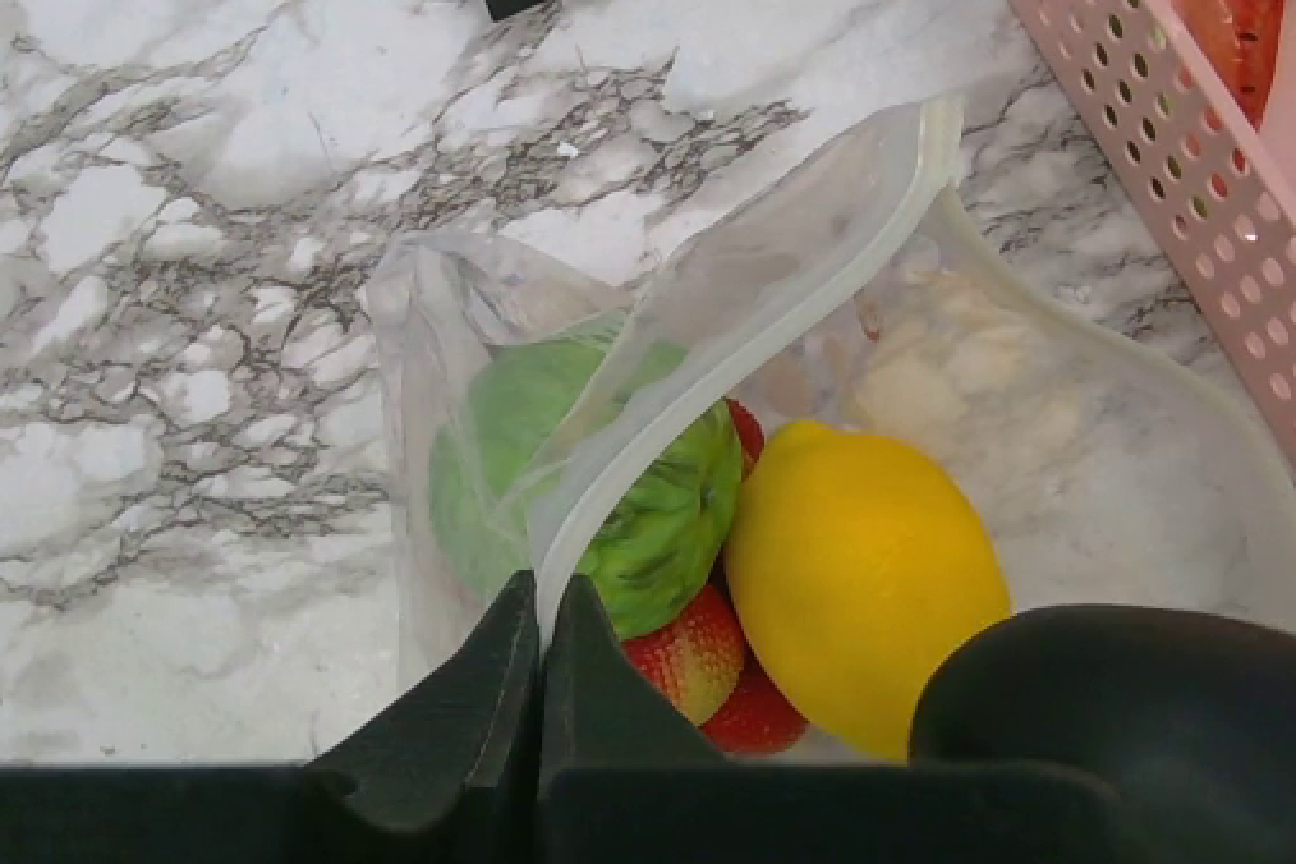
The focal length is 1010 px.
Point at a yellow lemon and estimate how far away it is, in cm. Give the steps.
Pixel: (865, 571)
Endpoints: (778, 681), (934, 463)
Span in the image = sqrt((934 - 778)^2 + (681 - 463)^2) = 268 px
Real span ≈ 6.6 cm
Depth = focal length * real span / span in the image = 1010 * 6.6 / 268 = 24.9 cm
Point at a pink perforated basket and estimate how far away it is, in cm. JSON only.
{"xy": [1292, 269], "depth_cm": 27.3}
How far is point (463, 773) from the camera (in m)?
0.076
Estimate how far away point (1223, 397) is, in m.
0.333
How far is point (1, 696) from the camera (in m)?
0.388
